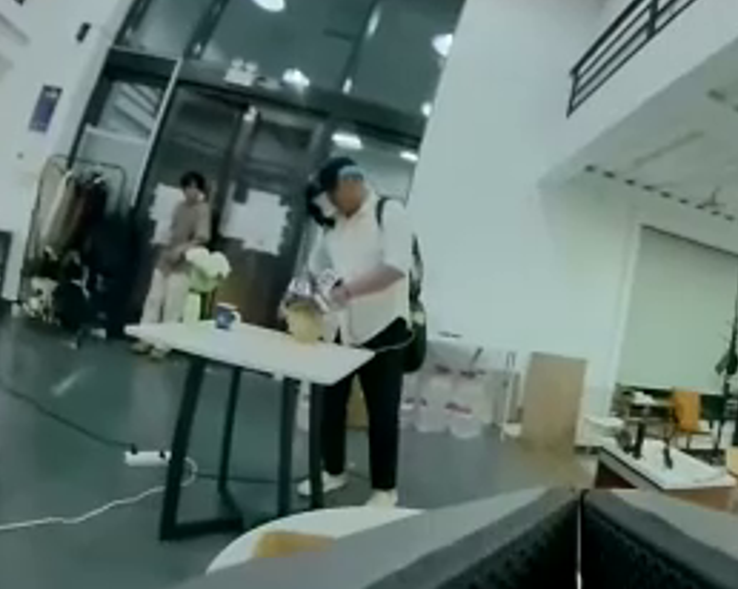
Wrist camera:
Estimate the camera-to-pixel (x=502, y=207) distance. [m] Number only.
3.83

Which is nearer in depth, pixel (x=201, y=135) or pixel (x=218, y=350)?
pixel (x=218, y=350)

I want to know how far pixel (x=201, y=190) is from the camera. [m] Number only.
4.14

